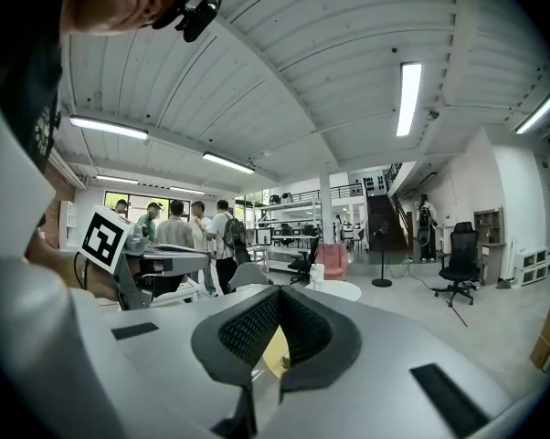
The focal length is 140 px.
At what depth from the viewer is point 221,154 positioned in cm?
277.8

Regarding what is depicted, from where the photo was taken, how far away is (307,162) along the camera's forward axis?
10.954 ft

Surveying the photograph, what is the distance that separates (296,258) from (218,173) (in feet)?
10.83

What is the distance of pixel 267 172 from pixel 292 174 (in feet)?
2.54

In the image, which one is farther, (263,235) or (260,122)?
(263,235)

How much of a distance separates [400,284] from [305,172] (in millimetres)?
3563

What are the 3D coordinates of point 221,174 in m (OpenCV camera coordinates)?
(-1.658, -1.382, 4.050)

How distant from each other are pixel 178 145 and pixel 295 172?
10.053 feet

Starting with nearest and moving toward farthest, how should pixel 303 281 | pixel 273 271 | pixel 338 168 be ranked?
1. pixel 303 281
2. pixel 338 168
3. pixel 273 271

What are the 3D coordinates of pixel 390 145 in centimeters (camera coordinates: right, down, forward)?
(244.7, -158.2, 220.5)

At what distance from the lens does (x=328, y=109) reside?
1.60 metres

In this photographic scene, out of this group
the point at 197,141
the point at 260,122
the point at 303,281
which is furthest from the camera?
the point at 303,281

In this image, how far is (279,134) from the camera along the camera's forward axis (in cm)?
227.3

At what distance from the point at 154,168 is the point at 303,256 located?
4.61m

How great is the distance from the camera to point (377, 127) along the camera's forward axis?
1783mm

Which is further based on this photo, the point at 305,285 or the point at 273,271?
the point at 273,271

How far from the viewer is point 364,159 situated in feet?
9.21

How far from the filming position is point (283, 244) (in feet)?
17.53

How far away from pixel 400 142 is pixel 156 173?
6148 mm

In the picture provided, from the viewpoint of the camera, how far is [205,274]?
7.501 ft

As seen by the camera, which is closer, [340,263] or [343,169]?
[340,263]

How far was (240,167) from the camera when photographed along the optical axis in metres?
2.82

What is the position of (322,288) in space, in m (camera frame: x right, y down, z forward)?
(0.435, 0.638, 1.151)
